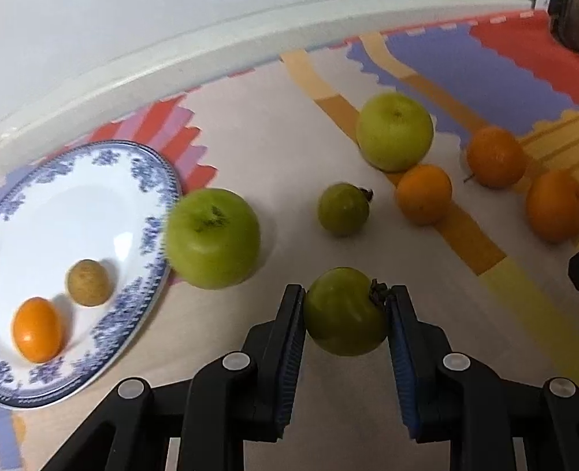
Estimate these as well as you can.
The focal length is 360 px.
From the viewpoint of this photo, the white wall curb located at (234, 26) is 29.0 centimeters away.
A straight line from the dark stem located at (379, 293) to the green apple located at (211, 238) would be 8.0 centimeters long.
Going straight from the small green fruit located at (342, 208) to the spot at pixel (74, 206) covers 20.4 centimeters.
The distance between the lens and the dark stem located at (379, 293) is 10.8 centimeters.
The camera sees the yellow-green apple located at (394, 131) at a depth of 18.9 centimeters.
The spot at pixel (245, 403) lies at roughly 7.3 centimeters from the camera.
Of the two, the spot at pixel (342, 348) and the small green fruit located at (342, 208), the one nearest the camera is the spot at pixel (342, 348).
